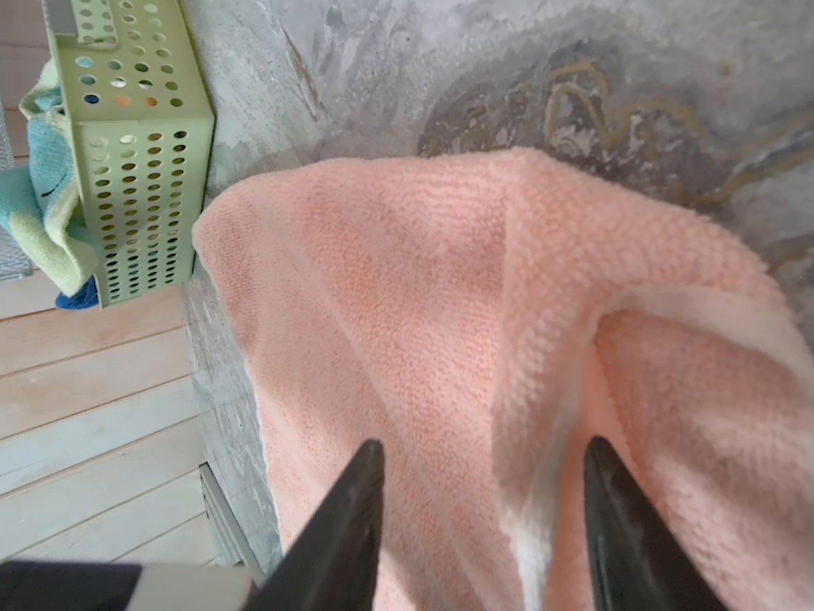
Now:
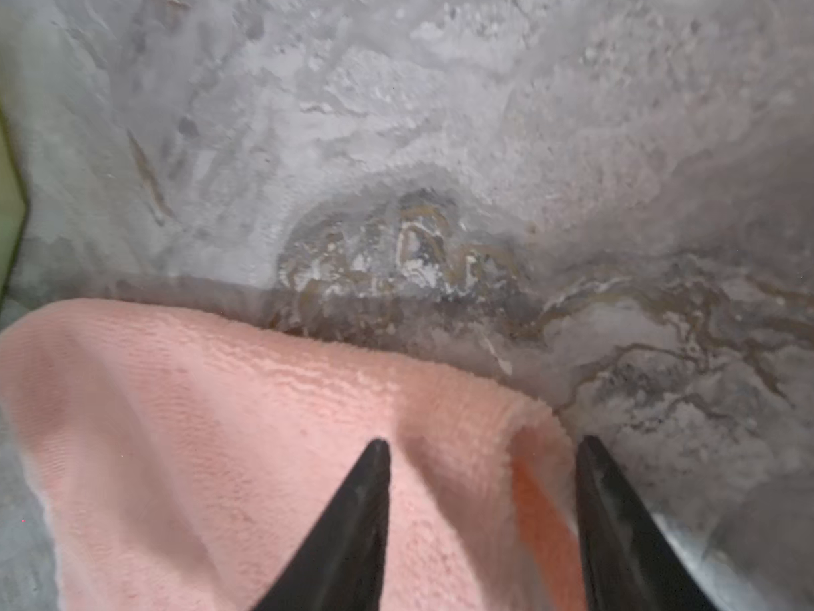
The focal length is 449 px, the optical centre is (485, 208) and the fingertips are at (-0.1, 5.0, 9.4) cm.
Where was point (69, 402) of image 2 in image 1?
[254, 270]
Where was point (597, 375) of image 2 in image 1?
[807, 252]
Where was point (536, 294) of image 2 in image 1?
[724, 154]
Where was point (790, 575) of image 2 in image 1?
out of view
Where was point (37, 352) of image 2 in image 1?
[228, 225]
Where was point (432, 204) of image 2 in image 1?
[589, 57]
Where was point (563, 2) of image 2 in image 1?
out of view
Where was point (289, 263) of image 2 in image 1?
[430, 144]
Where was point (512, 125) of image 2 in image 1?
out of view
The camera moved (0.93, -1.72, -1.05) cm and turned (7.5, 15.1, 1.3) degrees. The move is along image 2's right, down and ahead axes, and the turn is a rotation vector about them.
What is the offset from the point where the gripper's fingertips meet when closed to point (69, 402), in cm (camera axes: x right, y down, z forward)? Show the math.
In image 1: (254, 270)
Lens distortion: small, but non-square pixels can throw off triangulation
Depth by eye ≈ 23.4 cm
Right of the camera ≈ -21.7 cm
Down from the camera ≈ 9.5 cm
Offset = (right, down, depth) − fingertips = (-21.7, 9.5, 23.4) − (-0.1, 5.0, 9.4) = (-21.6, 4.5, 14.0) cm
Between the fingers? no
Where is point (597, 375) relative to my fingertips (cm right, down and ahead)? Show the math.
In image 1: (807, 252)
Lens distortion: small, but non-square pixels can throw off triangulation
Depth by eye ≈ 9.7 cm
Right of the camera ≈ 2.4 cm
Down from the camera ≈ 3.4 cm
Offset = (right, down, depth) − fingertips = (2.4, 3.4, 9.7) − (-0.1, 5.0, 9.4) = (2.5, -1.6, 0.3) cm
Between the fingers? maybe
